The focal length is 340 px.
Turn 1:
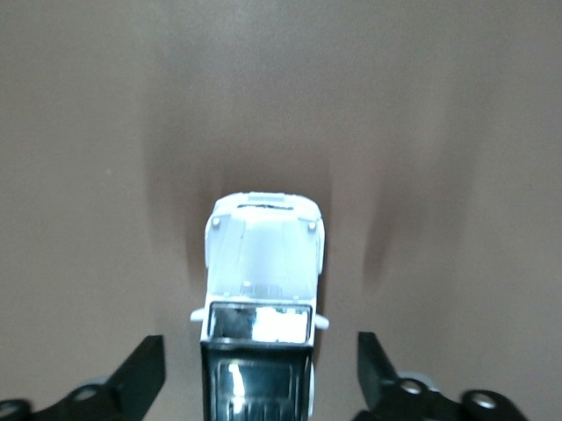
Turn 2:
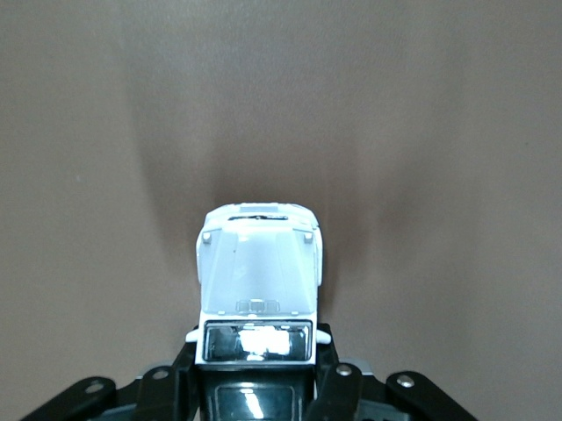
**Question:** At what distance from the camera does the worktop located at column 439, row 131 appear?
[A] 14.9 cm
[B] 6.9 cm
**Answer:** A

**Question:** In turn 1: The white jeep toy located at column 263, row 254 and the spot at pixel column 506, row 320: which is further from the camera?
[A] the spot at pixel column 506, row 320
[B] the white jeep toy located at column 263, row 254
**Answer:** A

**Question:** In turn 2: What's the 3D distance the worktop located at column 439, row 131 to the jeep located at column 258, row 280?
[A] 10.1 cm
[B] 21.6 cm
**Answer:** A

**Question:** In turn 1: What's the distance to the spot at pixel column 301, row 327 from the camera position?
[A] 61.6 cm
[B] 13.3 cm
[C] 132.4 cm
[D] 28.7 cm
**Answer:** B

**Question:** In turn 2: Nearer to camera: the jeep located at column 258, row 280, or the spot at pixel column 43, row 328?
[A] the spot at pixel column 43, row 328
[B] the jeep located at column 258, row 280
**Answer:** B

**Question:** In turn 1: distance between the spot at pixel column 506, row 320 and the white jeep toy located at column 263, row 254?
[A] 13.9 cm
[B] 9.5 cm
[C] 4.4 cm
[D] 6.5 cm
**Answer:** A

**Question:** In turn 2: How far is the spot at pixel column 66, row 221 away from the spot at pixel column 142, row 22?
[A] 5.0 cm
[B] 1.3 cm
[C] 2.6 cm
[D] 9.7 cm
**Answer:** D

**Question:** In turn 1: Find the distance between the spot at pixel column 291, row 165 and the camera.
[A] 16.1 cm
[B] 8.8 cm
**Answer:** A

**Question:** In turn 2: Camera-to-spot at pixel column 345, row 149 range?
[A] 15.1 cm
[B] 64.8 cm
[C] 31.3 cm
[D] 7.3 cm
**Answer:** A

